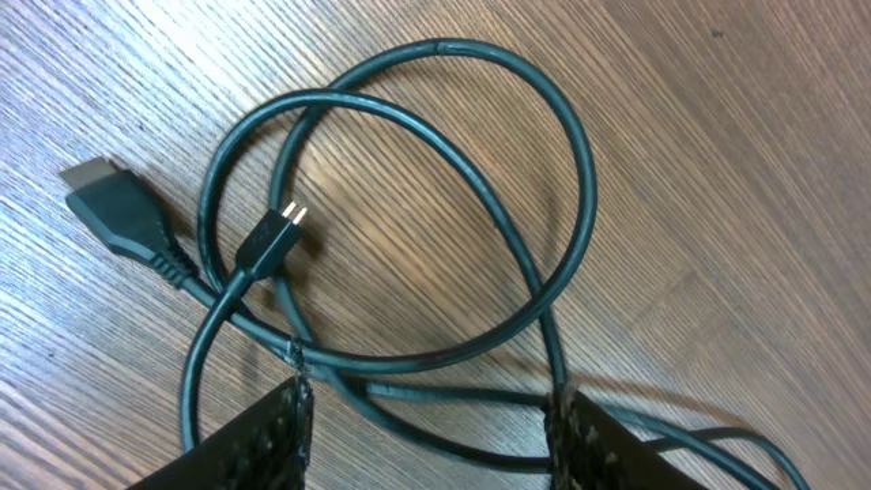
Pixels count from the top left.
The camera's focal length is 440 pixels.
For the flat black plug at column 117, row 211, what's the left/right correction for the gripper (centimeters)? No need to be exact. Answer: Left: 10 cm.
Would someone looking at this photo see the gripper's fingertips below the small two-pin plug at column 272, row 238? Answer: Yes.
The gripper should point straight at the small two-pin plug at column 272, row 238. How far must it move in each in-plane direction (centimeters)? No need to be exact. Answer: Left: 5 cm and up: 1 cm.
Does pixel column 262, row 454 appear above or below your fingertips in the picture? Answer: Below.
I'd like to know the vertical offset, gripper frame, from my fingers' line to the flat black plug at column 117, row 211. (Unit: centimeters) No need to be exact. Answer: Up: 2 cm.
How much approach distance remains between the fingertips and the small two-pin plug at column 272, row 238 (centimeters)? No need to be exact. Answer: 6 cm.
